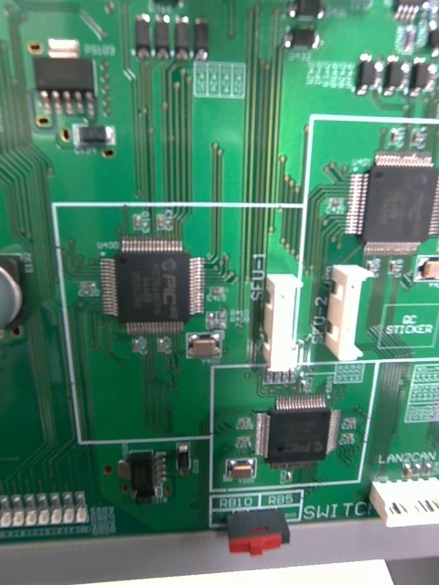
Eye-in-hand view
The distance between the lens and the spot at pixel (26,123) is 0.04m.
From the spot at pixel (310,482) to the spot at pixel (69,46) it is 0.07m.
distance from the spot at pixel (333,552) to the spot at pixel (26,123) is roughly 0.09m
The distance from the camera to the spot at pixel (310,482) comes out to 0.06m.
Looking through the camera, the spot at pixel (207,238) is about 0.05m away.
